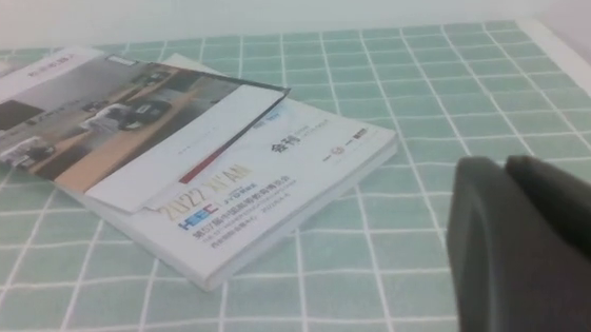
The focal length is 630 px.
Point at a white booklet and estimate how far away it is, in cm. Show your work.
Pixel: (301, 157)
Edges: (138, 242), (393, 132)
Span in pixels = sqrt((393 - 138)^2 + (242 - 132)^2) = 278 px
True span: about 22.1 cm
Distance from the camera = focal length * true span / span in pixels = 630 * 22.1 / 278 = 50.1 cm
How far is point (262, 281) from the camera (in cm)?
40.1
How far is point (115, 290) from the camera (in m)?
0.407
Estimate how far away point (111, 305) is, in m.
0.395
